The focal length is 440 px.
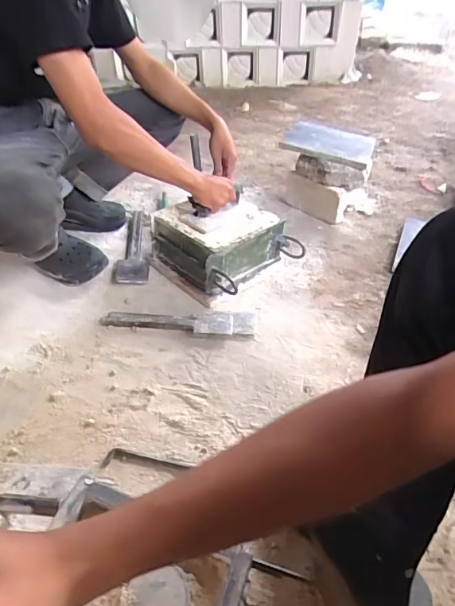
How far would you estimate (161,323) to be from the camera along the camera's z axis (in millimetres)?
943

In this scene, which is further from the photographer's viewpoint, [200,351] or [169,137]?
[169,137]

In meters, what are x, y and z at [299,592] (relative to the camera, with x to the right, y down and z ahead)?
(0.095, 0.382, 0.586)

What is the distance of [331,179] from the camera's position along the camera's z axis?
1.233 meters

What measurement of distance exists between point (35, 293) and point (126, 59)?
1.908ft

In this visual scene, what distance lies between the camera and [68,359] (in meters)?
0.888

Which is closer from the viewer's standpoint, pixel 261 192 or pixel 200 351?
pixel 200 351

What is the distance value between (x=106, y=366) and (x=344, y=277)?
617mm

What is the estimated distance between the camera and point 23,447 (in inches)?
29.34

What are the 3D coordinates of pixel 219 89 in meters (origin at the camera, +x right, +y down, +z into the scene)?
(-0.037, -1.056, 2.196)

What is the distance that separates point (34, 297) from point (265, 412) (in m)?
0.589

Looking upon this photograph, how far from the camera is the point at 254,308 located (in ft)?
3.286

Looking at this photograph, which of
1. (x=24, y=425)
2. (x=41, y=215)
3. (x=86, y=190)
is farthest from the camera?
(x=86, y=190)

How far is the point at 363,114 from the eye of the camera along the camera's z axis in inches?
87.56

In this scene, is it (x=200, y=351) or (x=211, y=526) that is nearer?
(x=211, y=526)

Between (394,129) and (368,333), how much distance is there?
1.493 metres

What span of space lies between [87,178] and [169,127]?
10.18 inches

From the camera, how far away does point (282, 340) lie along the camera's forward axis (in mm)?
935

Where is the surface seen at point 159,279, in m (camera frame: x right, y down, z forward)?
(-0.162, -0.056, 1.060)

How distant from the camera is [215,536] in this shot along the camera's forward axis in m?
0.286

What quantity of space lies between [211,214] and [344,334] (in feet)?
1.292

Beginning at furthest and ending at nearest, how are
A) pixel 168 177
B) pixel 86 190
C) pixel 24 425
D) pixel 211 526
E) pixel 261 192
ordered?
pixel 261 192
pixel 86 190
pixel 168 177
pixel 24 425
pixel 211 526

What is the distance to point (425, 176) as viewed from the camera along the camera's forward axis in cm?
163.6
